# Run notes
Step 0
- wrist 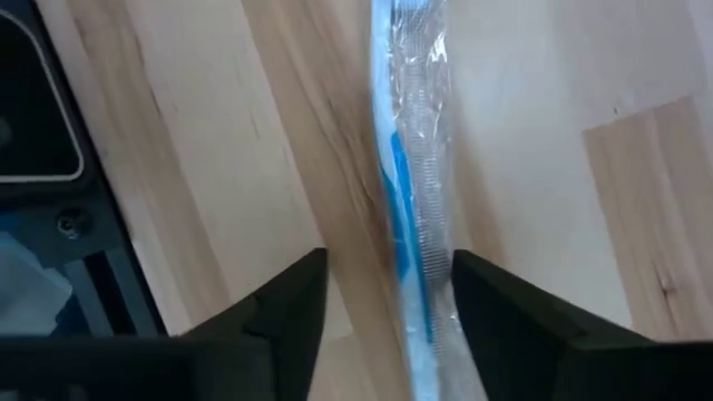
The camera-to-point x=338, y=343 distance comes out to 10.8 centimetres.
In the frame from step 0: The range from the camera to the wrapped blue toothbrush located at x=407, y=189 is 10.5 centimetres.
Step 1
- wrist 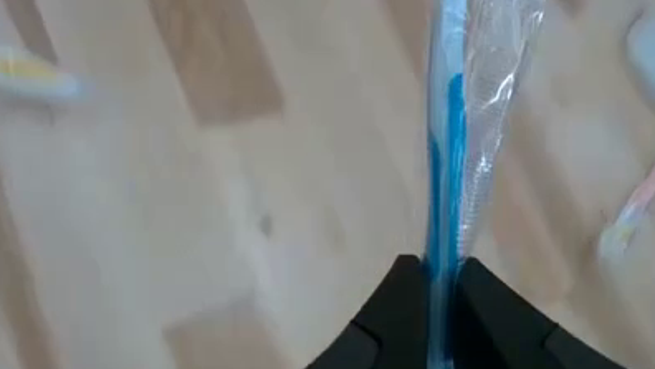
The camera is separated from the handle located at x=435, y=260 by 9.9 centimetres.
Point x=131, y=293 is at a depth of 21.0 centimetres.
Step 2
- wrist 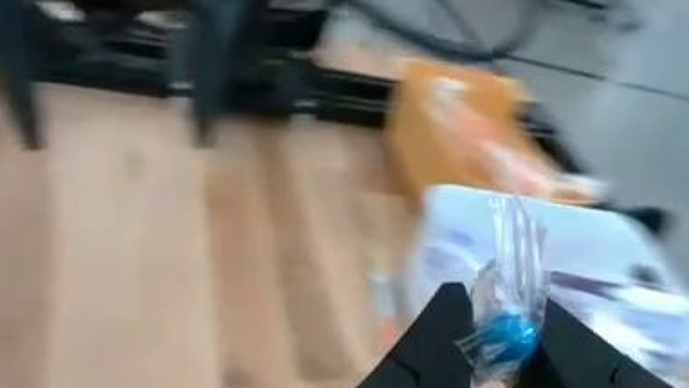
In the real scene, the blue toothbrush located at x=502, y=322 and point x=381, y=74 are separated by 63.2 centimetres, point to point.
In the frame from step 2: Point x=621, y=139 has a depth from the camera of 310.8 centimetres.
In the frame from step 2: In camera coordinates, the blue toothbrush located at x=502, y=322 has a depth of 8.4 centimetres.
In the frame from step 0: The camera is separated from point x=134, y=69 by 9.8 centimetres.
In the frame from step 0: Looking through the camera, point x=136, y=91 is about 9.9 centimetres away.
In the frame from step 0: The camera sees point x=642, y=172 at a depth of 11.0 centimetres.
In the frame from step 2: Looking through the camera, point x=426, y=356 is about 7.4 centimetres away.
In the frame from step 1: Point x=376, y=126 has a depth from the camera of 28.6 centimetres.
